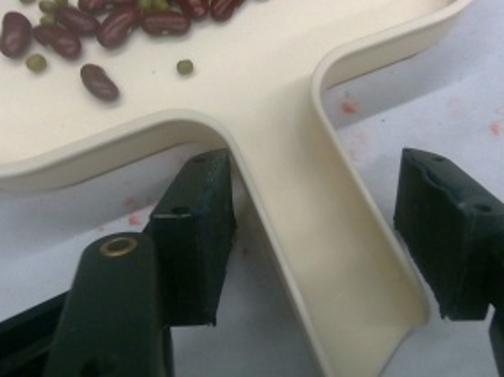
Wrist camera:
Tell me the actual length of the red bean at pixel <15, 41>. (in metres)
0.013 meters
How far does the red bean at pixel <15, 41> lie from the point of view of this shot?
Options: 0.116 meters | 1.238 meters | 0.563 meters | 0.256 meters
0.116 meters
